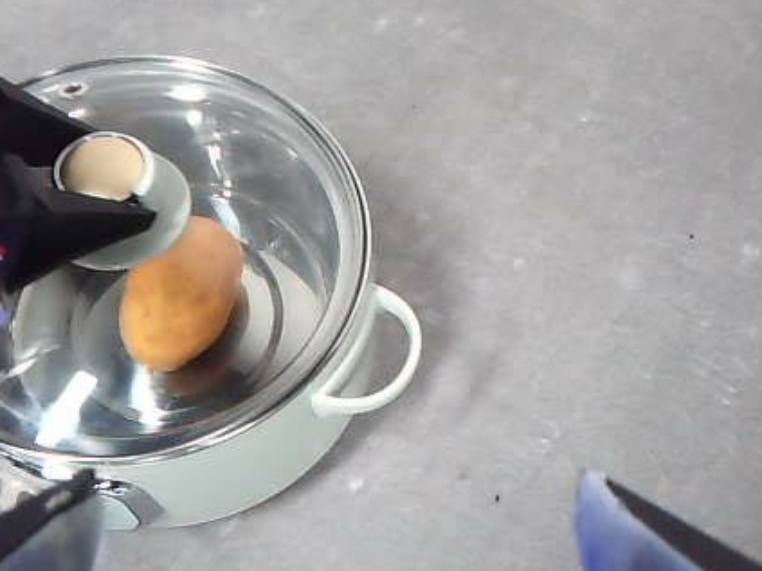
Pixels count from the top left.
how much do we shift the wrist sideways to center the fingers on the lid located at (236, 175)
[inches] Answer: Left 2.4 in
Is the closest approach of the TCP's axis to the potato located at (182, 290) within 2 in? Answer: No
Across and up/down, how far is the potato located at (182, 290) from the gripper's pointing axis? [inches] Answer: Left 3.3 in, down 2.5 in
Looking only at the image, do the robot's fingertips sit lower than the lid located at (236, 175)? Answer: Yes
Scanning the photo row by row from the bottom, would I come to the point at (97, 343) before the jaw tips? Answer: No
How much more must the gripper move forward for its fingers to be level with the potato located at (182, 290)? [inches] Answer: About 11.8 in
